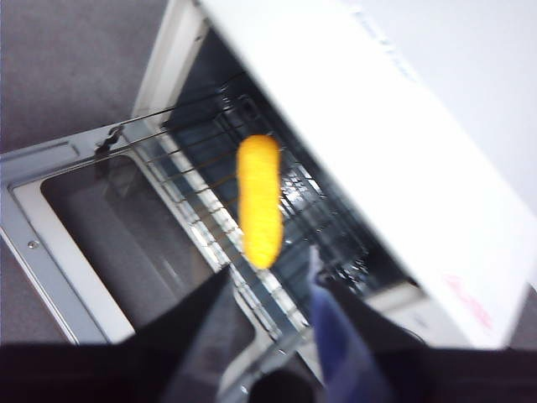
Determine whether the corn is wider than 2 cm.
Yes
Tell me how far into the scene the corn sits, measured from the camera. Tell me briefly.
Depth: 34.2 cm.
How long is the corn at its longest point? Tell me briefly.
Best guess, 12.5 cm.
